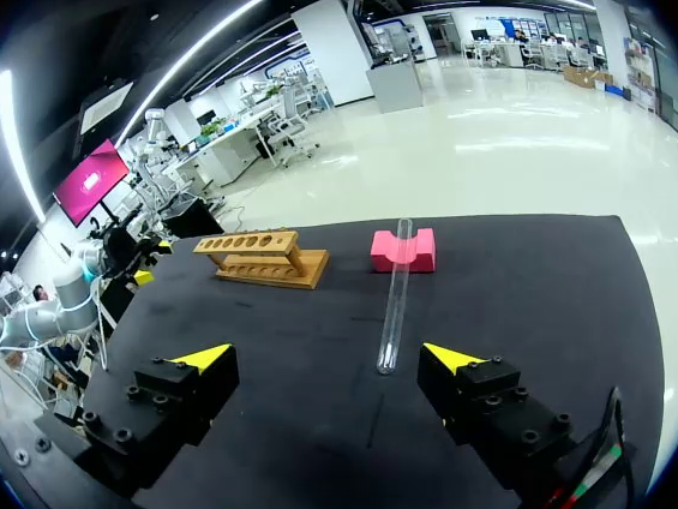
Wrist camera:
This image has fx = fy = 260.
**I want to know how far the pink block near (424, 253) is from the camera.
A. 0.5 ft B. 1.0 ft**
B. 1.0 ft

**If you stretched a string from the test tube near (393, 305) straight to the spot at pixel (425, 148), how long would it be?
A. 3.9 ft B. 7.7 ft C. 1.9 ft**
B. 7.7 ft

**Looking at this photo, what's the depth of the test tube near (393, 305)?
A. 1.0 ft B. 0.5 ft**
A. 1.0 ft

